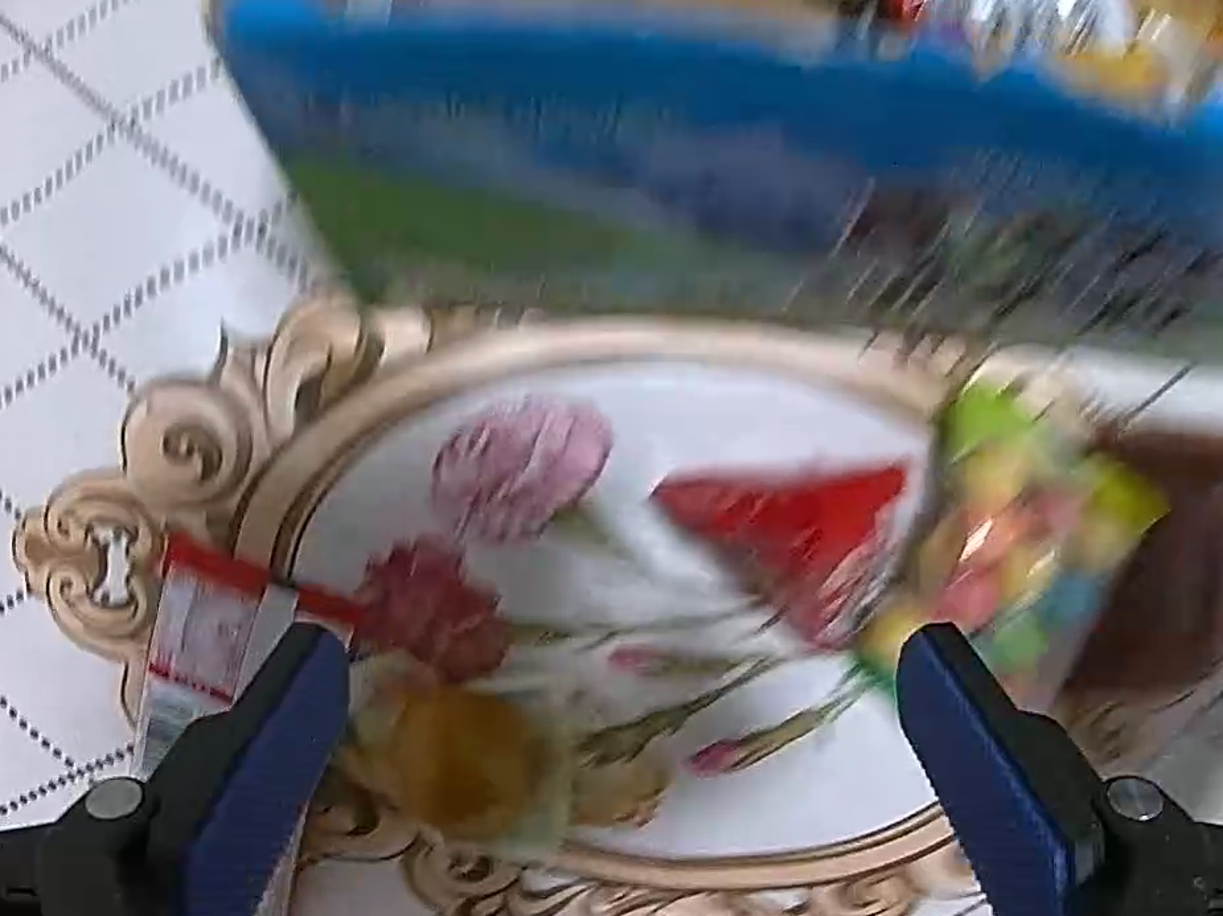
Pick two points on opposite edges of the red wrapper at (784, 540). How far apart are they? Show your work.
Physical size ≈ 3.8 cm
Opposite edges: (781, 472), (790, 627)
Size in the image = √((790 − 781)² + (627 − 472)²) = 155 px
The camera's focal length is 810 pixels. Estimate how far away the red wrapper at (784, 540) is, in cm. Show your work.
Distance from the camera = focal length × physical size / size in the image = 810 × 3.8 / 155 = 19.9 cm
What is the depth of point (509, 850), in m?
0.18
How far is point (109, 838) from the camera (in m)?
0.06
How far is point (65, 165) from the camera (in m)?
0.19
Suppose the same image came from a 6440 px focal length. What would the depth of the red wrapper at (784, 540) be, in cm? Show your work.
Distance from the camera = focal length × physical size / size in the image = 6440 × 3.8 / 155 = 157.9 cm
